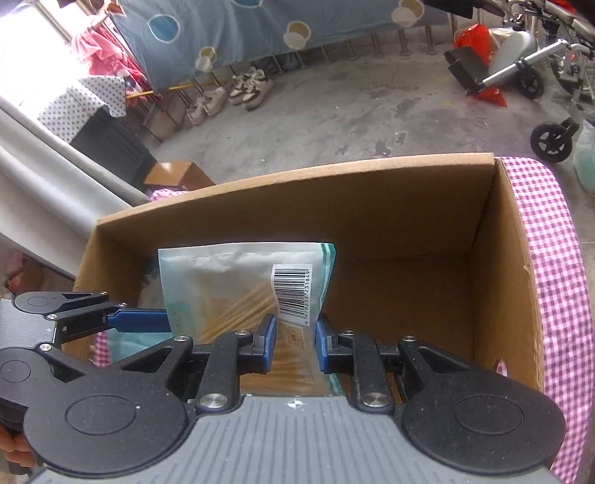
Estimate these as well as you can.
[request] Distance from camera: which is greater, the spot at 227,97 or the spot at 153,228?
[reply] the spot at 227,97
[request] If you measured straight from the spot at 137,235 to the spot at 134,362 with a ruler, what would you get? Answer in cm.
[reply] 22.1 cm
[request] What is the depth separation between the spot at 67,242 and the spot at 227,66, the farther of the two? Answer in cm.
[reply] 46.3 cm
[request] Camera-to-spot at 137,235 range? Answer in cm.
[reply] 25.5 cm
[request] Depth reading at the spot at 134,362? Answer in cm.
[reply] 7.3 cm
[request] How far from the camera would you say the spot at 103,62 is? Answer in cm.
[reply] 114.4 cm
